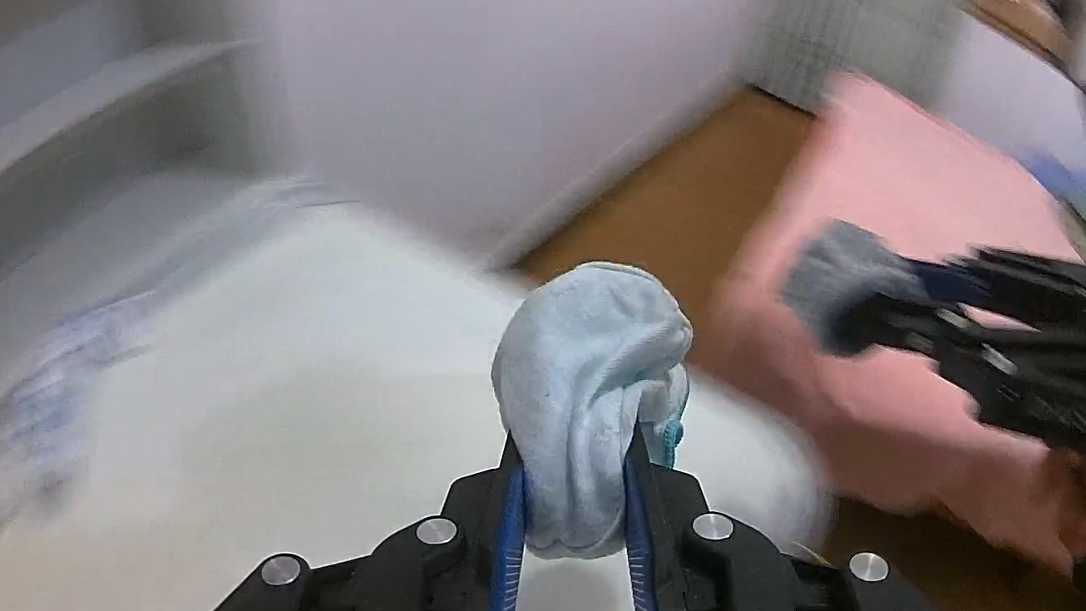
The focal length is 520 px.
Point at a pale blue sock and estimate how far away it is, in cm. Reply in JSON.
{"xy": [589, 383], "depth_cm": 10.7}
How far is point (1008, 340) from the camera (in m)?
0.13
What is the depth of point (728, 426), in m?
0.24
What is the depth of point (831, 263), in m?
0.17
